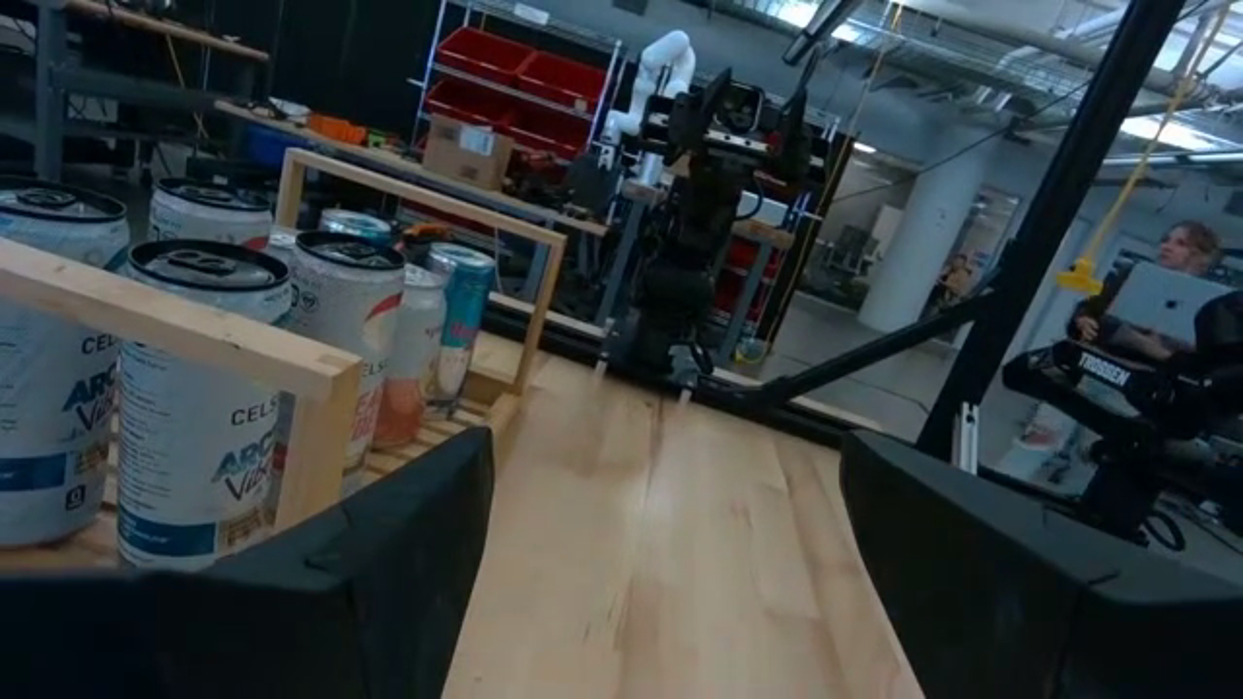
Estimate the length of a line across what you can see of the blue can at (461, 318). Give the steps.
Actual size ≈ 11.8 cm
Opposite edges: (461, 245), (461, 391)
Size in the image = 391 − 245 = 146 px
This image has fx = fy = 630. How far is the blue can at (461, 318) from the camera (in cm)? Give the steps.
Distance = focal length × actual size / size in the image = 630 × 11.8 / 146 = 50.9 cm
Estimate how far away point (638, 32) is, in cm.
413.9
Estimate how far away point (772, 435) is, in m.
0.743
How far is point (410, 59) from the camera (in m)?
3.309
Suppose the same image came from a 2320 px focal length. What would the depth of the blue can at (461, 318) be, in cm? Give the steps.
Distance = focal length × actual size / size in the image = 2320 × 11.8 / 146 = 187.5 cm
